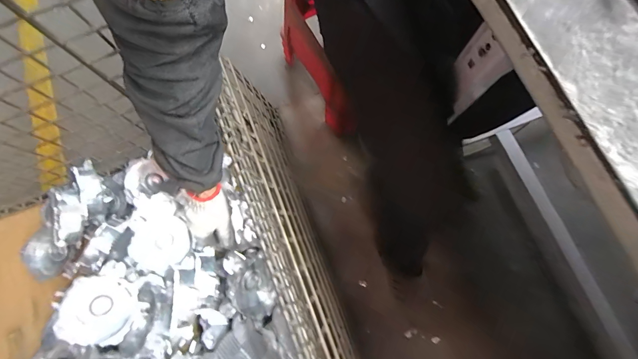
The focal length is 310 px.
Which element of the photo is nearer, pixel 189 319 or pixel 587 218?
pixel 189 319

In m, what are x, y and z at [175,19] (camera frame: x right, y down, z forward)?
(-0.128, -0.142, 0.262)

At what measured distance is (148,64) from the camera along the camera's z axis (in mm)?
303

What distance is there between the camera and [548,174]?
1.036 meters

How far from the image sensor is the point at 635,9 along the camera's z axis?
0.189m

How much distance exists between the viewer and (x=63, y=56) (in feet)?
1.374

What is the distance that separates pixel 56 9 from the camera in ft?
1.172

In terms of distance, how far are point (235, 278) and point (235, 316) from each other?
0.078 m

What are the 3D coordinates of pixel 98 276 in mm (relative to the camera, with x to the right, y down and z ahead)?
(-446, 194, 600)

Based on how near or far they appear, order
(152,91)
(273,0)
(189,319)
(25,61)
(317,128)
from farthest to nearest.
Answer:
(273,0) → (317,128) → (189,319) → (25,61) → (152,91)

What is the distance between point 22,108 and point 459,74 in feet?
2.192

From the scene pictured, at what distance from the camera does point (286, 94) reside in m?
1.032

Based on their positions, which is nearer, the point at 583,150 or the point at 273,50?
the point at 583,150

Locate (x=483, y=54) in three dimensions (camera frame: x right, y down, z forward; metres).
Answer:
(0.168, -0.129, 0.324)

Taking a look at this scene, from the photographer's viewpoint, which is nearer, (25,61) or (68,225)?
(25,61)

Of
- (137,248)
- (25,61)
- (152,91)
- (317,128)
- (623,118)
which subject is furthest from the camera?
(317,128)

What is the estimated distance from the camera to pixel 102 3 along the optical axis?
0.260 m

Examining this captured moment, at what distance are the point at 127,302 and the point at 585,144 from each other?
77.2 cm

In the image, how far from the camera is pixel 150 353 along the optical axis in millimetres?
577

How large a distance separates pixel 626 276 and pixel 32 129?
158.6 centimetres

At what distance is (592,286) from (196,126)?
3.185 feet

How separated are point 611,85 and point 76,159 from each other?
35.08 inches

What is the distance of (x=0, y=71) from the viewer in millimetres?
405
